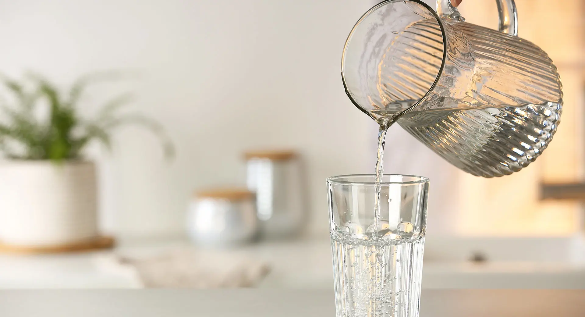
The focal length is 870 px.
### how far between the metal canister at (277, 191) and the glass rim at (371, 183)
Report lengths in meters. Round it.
0.8

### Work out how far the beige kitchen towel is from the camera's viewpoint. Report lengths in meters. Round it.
1.4

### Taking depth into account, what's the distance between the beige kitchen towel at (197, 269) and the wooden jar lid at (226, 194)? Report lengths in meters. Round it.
0.2

